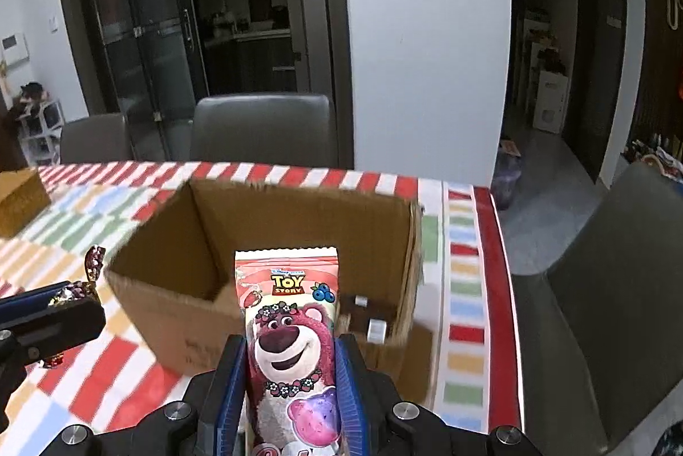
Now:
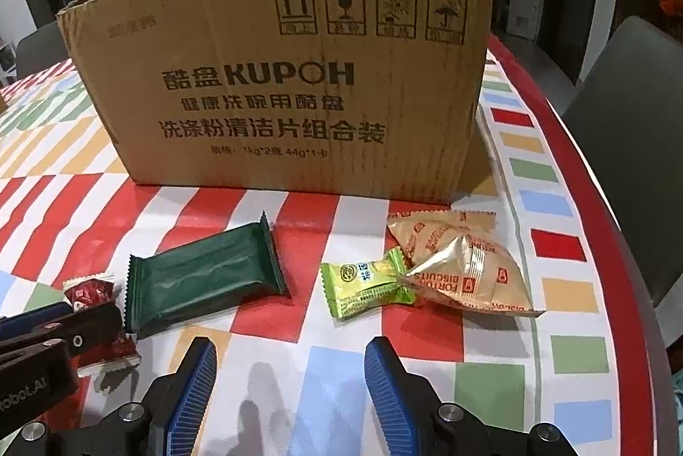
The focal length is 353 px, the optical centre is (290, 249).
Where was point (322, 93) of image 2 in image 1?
hidden
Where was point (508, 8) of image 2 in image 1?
[535, 102]
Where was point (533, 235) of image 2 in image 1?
hidden
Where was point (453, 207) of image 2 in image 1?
hidden
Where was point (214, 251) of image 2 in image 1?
hidden
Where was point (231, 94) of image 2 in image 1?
hidden
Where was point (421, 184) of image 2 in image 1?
hidden
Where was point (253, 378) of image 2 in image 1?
out of view
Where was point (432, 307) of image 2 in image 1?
out of view
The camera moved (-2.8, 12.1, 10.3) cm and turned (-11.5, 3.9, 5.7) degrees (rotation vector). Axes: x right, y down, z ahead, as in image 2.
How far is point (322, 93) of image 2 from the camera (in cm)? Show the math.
Match in image 1: hidden, so can't triangulate
Estimated depth: about 15.8 cm
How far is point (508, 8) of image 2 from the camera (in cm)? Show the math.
Match in image 1: (535, 102)
Lens distortion: too large to triangulate
Estimated depth: about 213.8 cm
